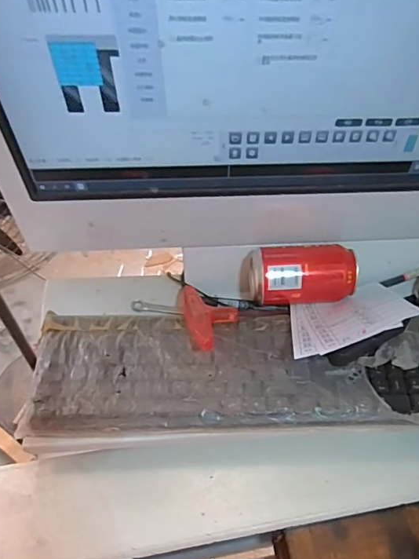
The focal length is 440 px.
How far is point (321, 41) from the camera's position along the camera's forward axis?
393mm

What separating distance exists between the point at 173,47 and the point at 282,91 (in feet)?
0.312

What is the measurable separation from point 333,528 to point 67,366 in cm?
33.5

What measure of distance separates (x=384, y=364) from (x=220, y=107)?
0.299 m

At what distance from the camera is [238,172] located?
47.3 cm

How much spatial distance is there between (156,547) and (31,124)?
16.12 inches

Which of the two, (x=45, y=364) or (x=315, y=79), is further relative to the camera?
(x=45, y=364)

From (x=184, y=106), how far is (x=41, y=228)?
205mm

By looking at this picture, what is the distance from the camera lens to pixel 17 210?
49.2cm

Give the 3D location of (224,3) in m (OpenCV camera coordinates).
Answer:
(0.014, -0.189, 0.372)

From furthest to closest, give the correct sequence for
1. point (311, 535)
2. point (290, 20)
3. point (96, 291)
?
point (96, 291) > point (311, 535) > point (290, 20)

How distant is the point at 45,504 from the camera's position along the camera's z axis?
435mm

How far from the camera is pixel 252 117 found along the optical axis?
1.427 ft

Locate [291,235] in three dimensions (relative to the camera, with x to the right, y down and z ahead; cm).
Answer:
(12.5, -5.6, 68.0)

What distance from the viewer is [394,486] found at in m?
0.442

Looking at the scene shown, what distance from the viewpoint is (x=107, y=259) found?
2.125m

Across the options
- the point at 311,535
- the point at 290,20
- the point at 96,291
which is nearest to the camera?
the point at 290,20

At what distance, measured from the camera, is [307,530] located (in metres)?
0.424

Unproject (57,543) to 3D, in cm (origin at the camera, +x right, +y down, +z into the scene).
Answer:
(-15.4, 26.8, 41.1)

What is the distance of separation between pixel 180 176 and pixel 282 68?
13.2cm

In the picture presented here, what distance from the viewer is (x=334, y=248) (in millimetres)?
507

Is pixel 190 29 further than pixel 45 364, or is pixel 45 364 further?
pixel 45 364
